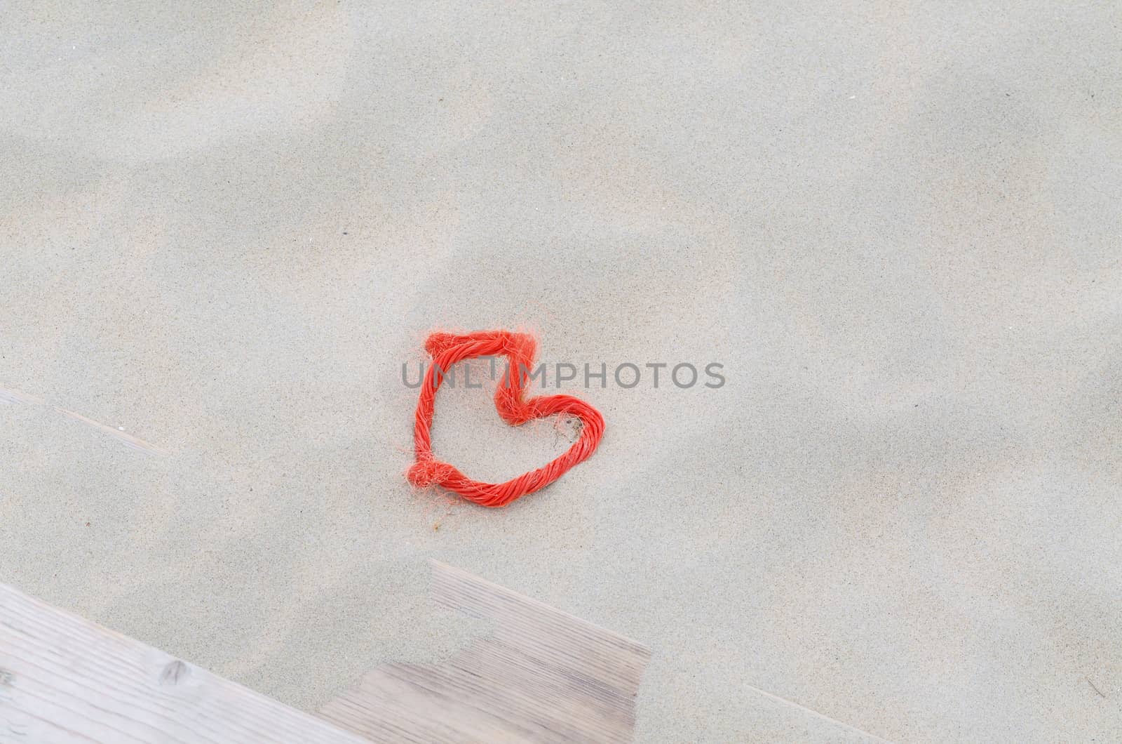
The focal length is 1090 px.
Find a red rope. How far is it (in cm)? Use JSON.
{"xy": [508, 411], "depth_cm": 69.8}
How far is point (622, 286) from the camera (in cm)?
73.5
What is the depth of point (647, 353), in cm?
72.6
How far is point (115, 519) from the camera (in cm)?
66.4
